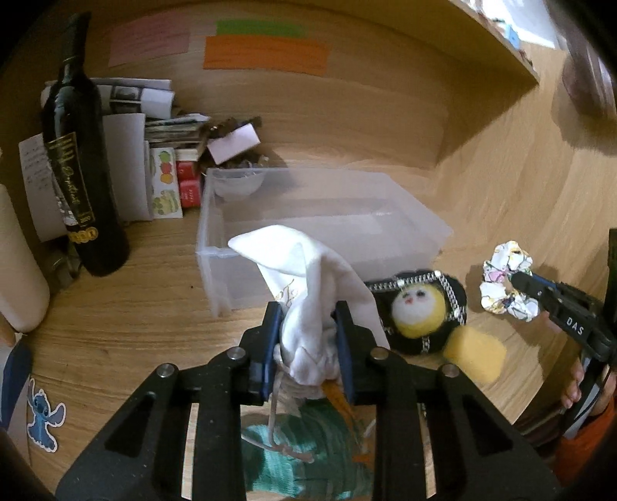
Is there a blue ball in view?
no
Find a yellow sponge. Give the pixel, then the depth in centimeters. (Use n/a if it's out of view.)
(474, 353), 14 cm
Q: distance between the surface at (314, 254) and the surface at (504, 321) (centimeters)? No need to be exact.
They're about 30 cm apart.
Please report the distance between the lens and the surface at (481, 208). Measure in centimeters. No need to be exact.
It's roughly 39 cm from the lens.
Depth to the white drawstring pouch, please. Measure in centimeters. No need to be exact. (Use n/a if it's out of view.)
I'd estimate 11 cm.
